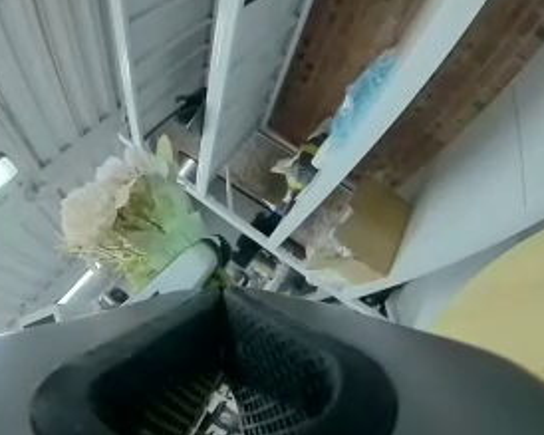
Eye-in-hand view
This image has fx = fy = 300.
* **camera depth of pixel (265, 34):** 0.896 m
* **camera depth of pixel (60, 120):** 2.038 m
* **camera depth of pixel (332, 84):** 1.335 m
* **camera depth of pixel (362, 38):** 1.083 m
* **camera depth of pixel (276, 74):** 1.346 m
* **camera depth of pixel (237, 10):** 0.564 m
